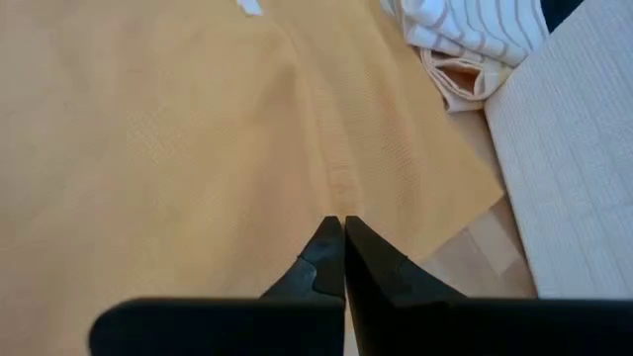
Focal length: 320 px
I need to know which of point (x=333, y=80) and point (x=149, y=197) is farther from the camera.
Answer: point (x=333, y=80)
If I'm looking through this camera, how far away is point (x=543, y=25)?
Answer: 41.5 cm
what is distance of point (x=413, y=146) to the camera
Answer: 29.9 cm
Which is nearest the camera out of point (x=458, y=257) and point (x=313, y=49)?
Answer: point (x=458, y=257)
